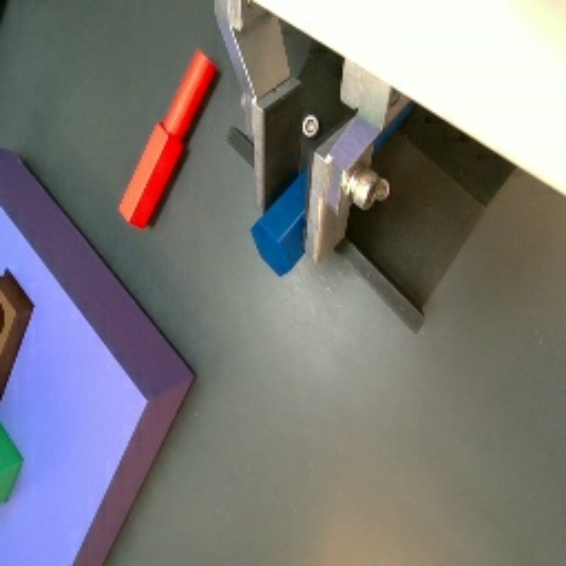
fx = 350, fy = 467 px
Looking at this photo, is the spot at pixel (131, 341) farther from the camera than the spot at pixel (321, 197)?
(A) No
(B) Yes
B
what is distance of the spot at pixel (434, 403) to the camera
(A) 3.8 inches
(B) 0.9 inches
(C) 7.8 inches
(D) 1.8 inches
C
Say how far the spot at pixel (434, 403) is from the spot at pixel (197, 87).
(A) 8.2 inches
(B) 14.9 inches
A
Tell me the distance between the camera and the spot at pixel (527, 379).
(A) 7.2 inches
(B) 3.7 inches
A
